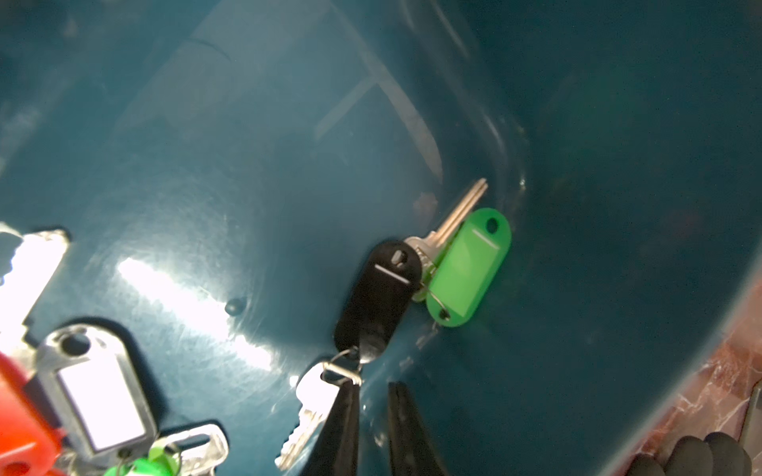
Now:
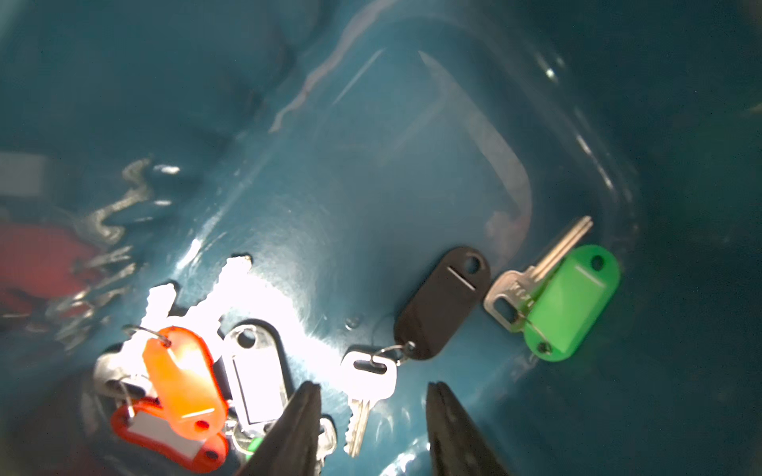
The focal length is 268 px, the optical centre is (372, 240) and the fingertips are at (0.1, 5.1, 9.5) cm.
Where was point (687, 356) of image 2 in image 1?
[561, 305]
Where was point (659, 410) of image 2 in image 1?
[539, 358]
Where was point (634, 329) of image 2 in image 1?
[521, 286]
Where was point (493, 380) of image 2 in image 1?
[399, 352]
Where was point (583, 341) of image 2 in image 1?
[480, 304]
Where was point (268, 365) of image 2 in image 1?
[114, 375]
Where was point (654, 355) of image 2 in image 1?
[536, 308]
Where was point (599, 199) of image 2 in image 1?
[492, 158]
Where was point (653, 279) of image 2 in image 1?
[536, 237]
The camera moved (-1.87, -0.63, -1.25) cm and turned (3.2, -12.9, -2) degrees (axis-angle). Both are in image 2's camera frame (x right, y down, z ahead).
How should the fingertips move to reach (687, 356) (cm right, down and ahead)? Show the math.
In image 1: (561, 305)
Lens distortion: small
Corrected for the turn = (561, 305) rotated by (-3.2, 12.9, 2) degrees = (672, 347)
Parallax in x = 672 - 687 = -15 px
Pixels from centre = 672 - 372 = 300 px
Depth = (focal length · move right - pixels from centre · move ahead) / parallax = (268 · (-1.87) - 300 · (-1.25)) / (-15) = (-501.16 - (-375)) / (-15) = -126.16 / (-15) = 8.4 cm
Right of the camera ≈ 9.9 cm
Down from the camera ≈ 3.4 cm
From the fingertips = (right, down, depth) - fingertips = (9.9, 3.4, 8.4) - (0.1, 5.1, 9.5) = (9.8, -1.7, -1.1) cm
Between the fingers? no
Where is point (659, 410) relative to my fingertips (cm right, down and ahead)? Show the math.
In image 1: (539, 358)
Lens distortion: small
Corrected for the turn = (539, 358) rotated by (-3.2, 12.9, 2) degrees = (640, 411)
Parallax in x = 640 - 659 = -19 px
Pixels from centre = 640 - 372 = 268 px
Depth = (focal length · move right - pixels from centre · move ahead) / parallax = (268 · (-1.87) - 268 · (-1.25)) / (-19) = (-501.16 - (-335)) / (-19) = -166.16 / (-19) = 8.7 cm
Right of the camera ≈ 9.4 cm
Down from the camera ≈ 5.2 cm
From the fingertips = (right, down, depth) - fingertips = (9.4, 5.2, 8.7) - (0.1, 5.1, 9.5) = (9.3, 0.1, -0.8) cm
Between the fingers? no
